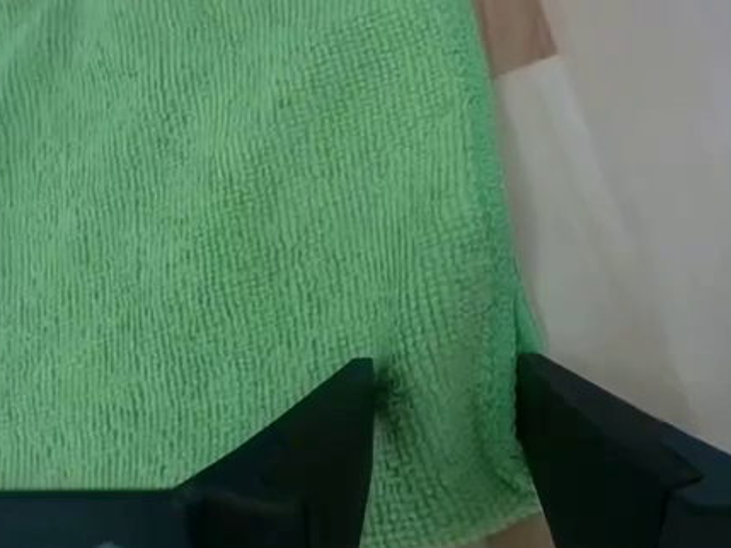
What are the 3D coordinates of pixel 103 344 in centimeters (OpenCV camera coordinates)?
(-6.2, 1.7, 13.3)

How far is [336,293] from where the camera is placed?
11.8 cm

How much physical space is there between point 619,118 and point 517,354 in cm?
5.1

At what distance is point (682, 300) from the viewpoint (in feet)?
0.317

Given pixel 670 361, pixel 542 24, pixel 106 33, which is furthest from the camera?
pixel 106 33

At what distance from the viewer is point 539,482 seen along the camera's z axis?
9.1cm

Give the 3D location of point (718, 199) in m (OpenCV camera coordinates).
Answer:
(0.065, -0.014, 0.098)

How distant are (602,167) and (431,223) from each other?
0.115ft

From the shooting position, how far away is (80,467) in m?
0.128

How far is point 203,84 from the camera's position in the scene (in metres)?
0.141

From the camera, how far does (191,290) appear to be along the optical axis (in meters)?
0.128

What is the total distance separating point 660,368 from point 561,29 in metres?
0.072

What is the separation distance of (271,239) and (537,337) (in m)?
0.061

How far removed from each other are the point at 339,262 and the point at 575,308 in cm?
4.9

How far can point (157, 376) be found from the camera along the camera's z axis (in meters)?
0.127

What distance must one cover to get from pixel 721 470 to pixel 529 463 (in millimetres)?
40

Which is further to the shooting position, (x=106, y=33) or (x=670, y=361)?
(x=106, y=33)

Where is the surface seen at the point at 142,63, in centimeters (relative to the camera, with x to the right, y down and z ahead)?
(-5.9, -5.5, 14.8)

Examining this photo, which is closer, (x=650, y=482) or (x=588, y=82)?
(x=650, y=482)

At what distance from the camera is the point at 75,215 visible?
0.471ft

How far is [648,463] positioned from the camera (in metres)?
0.061

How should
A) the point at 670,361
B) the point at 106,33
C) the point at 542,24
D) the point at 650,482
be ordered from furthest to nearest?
the point at 106,33
the point at 542,24
the point at 670,361
the point at 650,482

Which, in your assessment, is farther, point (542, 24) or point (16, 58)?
point (16, 58)
